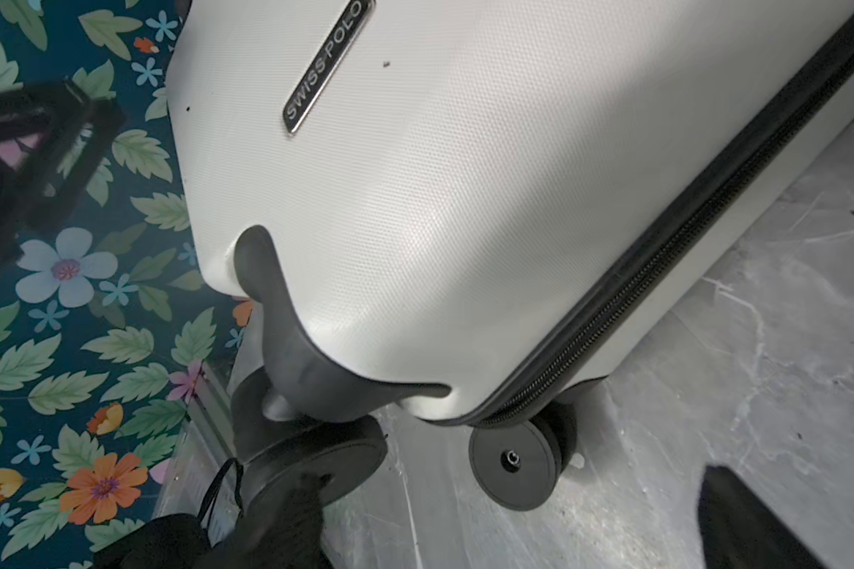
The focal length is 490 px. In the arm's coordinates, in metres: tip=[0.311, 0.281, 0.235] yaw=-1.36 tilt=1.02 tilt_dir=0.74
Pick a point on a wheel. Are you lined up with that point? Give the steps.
Wheel: at (511, 464)
Spot straight below the gripper: (769, 436)
Offset right in the image ≈ -0.139 m
Offset up in the image ≈ -0.017 m
Image right, in the arm's axes = (cos(yaw), sin(yaw)) = (cos(-1.36), sin(-1.36)) = (0.209, -0.978)
Image up, in the arm's axes = (-sin(yaw), cos(yaw)) = (0.978, 0.209)
Move = offset right × image right + offset up × image up = -0.139 × (0.209, -0.978) + (-0.017) × (0.978, 0.209) = (-0.046, 0.132) m
Target = tip + move = (0.311, 0.281) + (-0.046, 0.132) = (0.265, 0.413) m
Distance to move = √((-0.046)² + 0.132²) = 0.140 m
Lined up (within 0.02 m)? 0.140 ≥ 0.02, so no
